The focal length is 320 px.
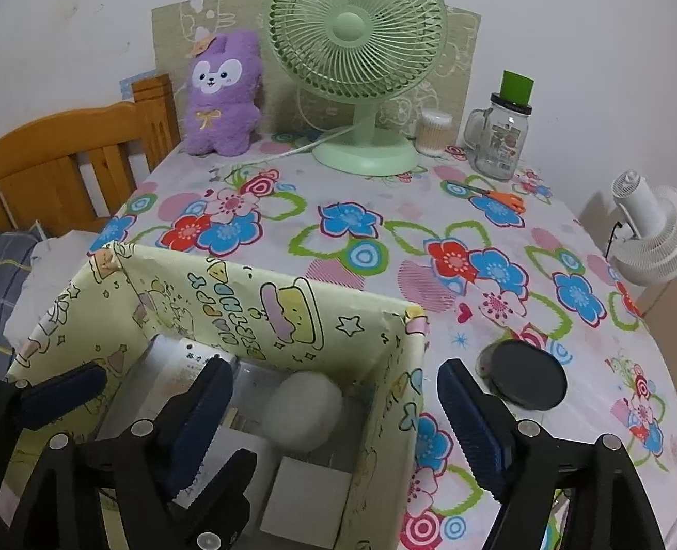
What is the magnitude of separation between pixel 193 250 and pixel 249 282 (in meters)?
0.188

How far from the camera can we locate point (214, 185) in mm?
403

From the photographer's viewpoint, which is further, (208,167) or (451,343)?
(208,167)

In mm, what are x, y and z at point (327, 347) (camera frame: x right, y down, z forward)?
(-6, 39, 168)

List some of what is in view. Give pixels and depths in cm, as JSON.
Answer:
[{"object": "green fan", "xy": [357, 44], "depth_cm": 28.0}, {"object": "purple plush", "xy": [222, 90], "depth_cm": 40.9}, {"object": "dark round disc", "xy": [529, 380], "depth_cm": 20.1}]

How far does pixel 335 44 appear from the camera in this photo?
0.283 m

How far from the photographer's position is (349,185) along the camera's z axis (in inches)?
16.32

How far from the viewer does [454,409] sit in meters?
0.095

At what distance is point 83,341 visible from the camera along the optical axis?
0.143 m

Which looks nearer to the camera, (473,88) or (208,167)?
(208,167)

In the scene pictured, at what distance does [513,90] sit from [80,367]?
1.893ft

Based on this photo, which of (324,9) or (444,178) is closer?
(324,9)

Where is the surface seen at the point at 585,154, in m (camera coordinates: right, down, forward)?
(0.597, -0.292, 0.554)

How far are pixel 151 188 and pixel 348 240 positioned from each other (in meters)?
0.309

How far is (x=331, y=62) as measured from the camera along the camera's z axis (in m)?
0.306

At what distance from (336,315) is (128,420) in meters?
0.161

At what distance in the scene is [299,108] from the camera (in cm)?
52.4

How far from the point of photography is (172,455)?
0.201 feet
